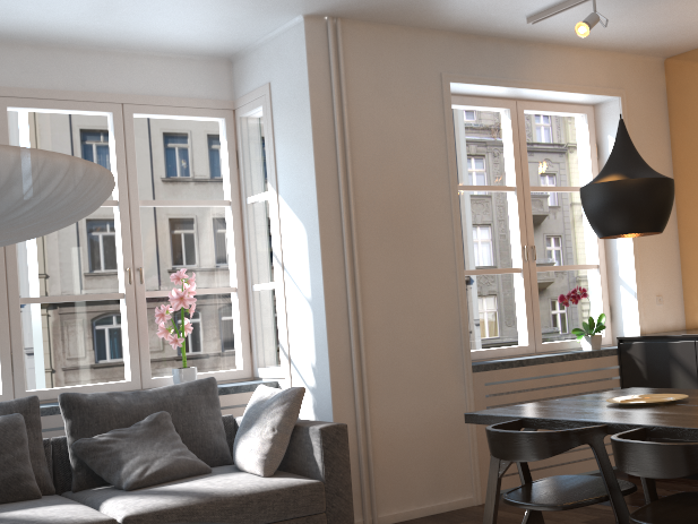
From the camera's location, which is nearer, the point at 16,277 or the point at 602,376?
the point at 16,277

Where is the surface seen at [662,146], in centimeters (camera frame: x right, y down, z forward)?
(218, -80, 683)

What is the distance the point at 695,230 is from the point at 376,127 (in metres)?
2.52

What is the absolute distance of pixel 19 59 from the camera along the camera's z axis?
18.5 feet

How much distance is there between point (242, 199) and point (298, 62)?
3.41 feet

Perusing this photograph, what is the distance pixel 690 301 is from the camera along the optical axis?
6.76 meters

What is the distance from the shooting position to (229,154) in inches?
245

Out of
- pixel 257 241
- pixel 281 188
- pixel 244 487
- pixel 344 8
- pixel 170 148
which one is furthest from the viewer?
pixel 170 148

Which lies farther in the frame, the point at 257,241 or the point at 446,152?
the point at 257,241

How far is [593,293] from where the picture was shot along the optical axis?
29194mm

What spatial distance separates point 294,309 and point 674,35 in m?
3.01

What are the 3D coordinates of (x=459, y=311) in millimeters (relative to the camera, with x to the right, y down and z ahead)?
(649, 291, 5812)

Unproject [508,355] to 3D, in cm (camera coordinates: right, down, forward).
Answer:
(101, 60, 628)

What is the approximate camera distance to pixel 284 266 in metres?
5.77

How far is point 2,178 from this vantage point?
8.62 ft

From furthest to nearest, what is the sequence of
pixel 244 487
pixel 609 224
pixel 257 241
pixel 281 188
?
pixel 257 241 > pixel 281 188 > pixel 244 487 > pixel 609 224

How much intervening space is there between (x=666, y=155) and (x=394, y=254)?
7.90 ft

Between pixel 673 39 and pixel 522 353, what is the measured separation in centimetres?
226

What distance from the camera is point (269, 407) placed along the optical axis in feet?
16.0

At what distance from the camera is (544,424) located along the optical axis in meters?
4.00

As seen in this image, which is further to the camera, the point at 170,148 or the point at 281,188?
the point at 170,148

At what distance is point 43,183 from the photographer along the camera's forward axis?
2.75 metres

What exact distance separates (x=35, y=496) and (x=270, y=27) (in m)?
2.76
